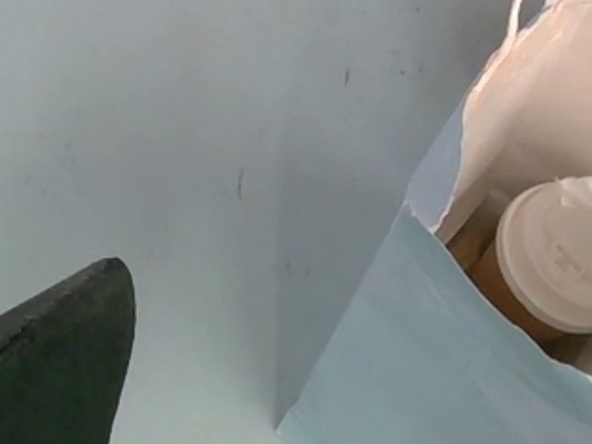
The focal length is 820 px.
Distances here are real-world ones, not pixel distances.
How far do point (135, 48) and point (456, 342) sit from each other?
420 mm

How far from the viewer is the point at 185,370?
50.5 centimetres

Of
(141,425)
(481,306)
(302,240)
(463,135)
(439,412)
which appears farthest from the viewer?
(302,240)

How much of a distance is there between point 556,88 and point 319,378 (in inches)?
8.46

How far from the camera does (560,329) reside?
17.45 inches

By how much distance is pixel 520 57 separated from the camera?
1.191 ft

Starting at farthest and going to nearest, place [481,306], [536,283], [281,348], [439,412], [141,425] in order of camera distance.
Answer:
[281,348], [141,425], [536,283], [439,412], [481,306]

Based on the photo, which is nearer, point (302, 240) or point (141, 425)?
point (141, 425)

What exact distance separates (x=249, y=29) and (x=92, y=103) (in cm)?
14.5

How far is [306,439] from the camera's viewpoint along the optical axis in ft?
1.537

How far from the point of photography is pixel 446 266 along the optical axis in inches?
10.54

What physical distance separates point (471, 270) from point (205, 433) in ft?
0.617

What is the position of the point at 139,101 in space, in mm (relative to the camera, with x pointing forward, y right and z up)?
(605, -112, 88)

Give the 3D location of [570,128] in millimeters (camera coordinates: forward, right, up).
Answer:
(471, 165, 56)

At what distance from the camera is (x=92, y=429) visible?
132 millimetres

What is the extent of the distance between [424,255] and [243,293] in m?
0.277

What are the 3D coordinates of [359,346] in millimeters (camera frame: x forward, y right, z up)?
(357, 29, -54)

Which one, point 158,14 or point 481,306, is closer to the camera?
point 481,306

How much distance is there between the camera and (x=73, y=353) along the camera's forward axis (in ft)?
0.407

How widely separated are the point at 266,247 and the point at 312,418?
149mm

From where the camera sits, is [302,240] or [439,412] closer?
[439,412]

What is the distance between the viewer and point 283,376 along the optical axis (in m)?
0.514

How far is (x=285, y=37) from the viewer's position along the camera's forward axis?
66.6 cm
